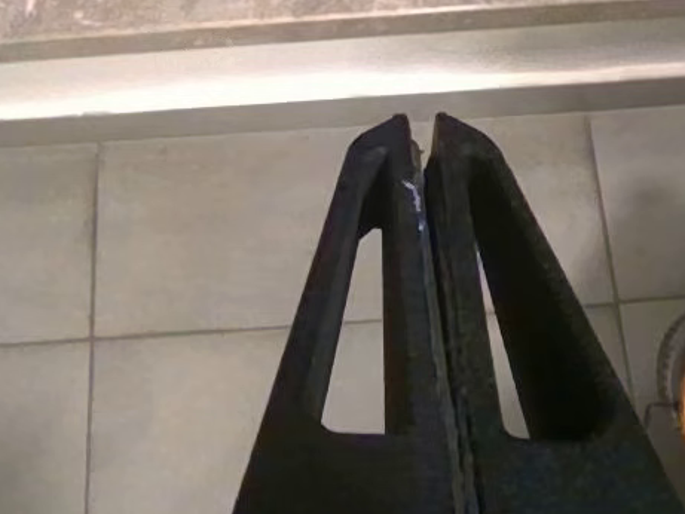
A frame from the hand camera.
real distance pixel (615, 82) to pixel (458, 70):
18.1 cm
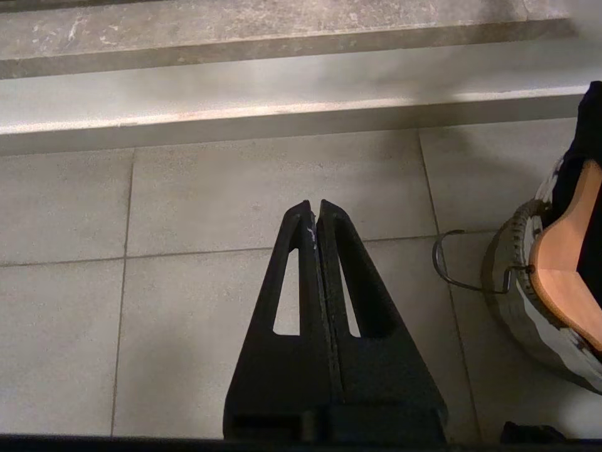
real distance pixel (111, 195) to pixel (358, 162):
48.6 cm
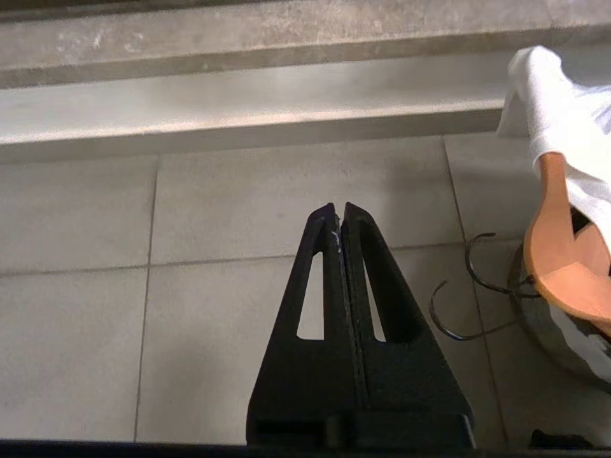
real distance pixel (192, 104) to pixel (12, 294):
48.0 cm
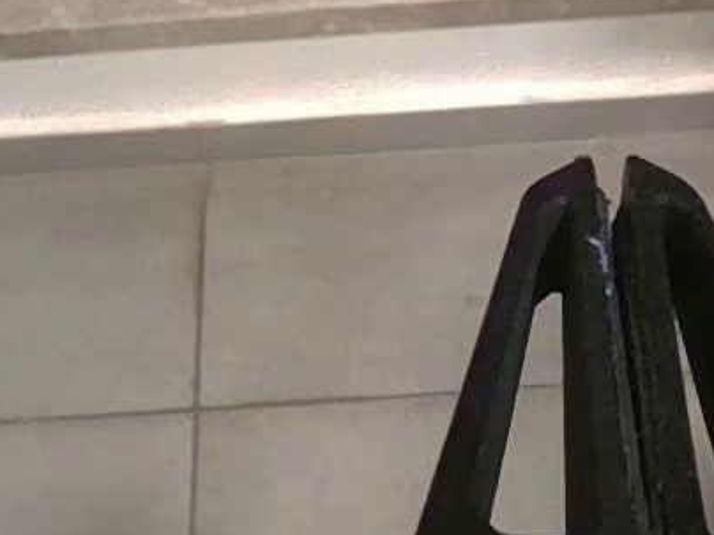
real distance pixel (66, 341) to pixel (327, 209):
26.1 cm
